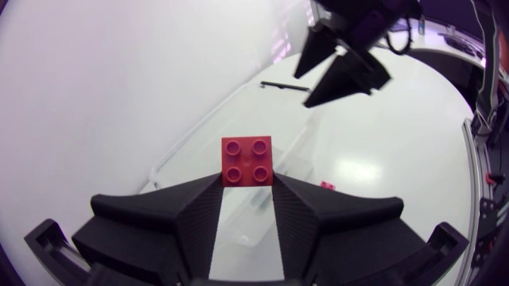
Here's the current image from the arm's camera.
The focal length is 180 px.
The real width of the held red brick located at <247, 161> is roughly 2.9 centimetres.
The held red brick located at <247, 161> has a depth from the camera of 10.3 centimetres.
